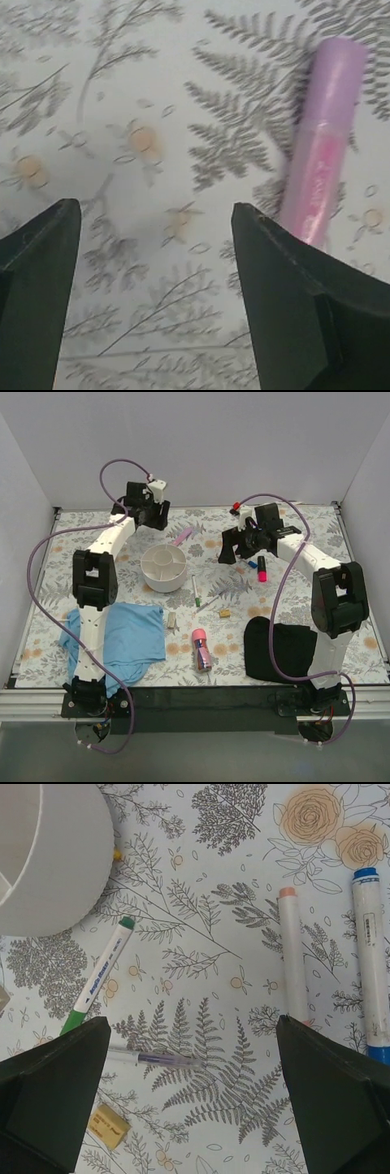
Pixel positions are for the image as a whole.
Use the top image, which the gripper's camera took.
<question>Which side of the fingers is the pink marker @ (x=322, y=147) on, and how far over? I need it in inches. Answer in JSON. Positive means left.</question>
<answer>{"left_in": -3.0}</answer>
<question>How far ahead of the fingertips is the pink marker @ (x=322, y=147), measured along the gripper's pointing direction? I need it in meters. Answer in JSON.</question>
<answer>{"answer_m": 0.057}</answer>
